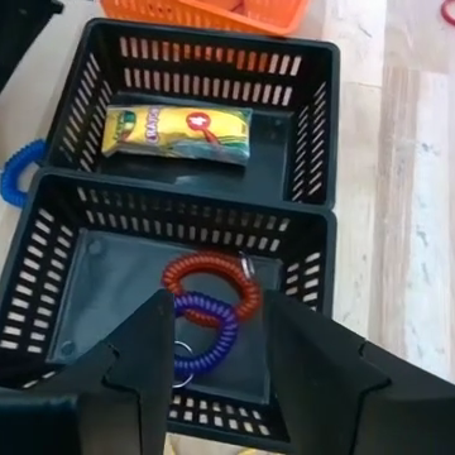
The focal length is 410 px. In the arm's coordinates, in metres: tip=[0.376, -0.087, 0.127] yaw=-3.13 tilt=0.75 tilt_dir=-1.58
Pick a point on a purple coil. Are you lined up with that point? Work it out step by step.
Purple coil: pixel (201, 339)
Going straight down, the gripper lands at: (192, 355)
Offset right in the picture ≈ 0.006 m
Offset up in the picture ≈ 0.009 m
Picture right, in the arm's axes = (cos(yaw), sin(yaw)) = (cos(-3.13), sin(-3.13)) = (-1.000, -0.012)
Picture up, in the arm's axes = (-sin(yaw), cos(yaw)) = (0.012, -1.000)
Move = offset right × picture right + offset up × picture up = 0.006 × (-1.000, -0.012) + 0.009 × (0.012, -1.000) = (-0.006, -0.009) m
New position = tip + move = (0.376, -0.087) + (-0.006, -0.009) = (0.370, -0.096) m
Distance to move = √((-0.006)² + (-0.009)²) = 0.011 m
Lined up (within 0.02 m)? 0.011 < 0.02, so yes
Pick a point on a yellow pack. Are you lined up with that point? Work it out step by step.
Yellow pack: pixel (177, 133)
Going straight down, the gripper lands at: (192, 355)
Offset right in the picture ≈ -0.008 m
Offset up in the picture ≈ 0.131 m
Picture right, in the arm's axes = (cos(yaw), sin(yaw)) = (cos(-3.13), sin(-3.13)) = (-1.000, -0.012)
Picture up, in the arm's axes = (-sin(yaw), cos(yaw)) = (0.012, -1.000)
Move = offset right × picture right + offset up × picture up = -0.008 × (-1.000, -0.012) + 0.131 × (0.012, -1.000) = (0.010, -0.131) m
New position = tip + move = (0.376, -0.087) + (0.010, -0.131) = (0.386, -0.218) m
Distance to move = √(0.010² + (-0.131)²) = 0.131 m
Lined up (within 0.02 m)? 0.131 ≥ 0.02, so no
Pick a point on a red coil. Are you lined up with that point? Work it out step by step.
Red coil: pixel (209, 286)
Going straight down, the gripper lands at: (192, 355)
Offset right in the picture ≈ 0.010 m
Offset up in the picture ≈ 0.040 m
Picture right, in the arm's axes = (cos(yaw), sin(yaw)) = (cos(-3.13), sin(-3.13)) = (-1.000, -0.012)
Picture up, in the arm's axes = (-sin(yaw), cos(yaw)) = (0.012, -1.000)
Move = offset right × picture right + offset up × picture up = 0.010 × (-1.000, -0.012) + 0.040 × (0.012, -1.000) = (-0.010, -0.040) m
New position = tip + move = (0.376, -0.087) + (-0.010, -0.040) = (0.366, -0.127) m
Distance to move = √((-0.010)² + (-0.040)²) = 0.041 m
Lined up (within 0.02 m)? 0.041 ≥ 0.02, so no
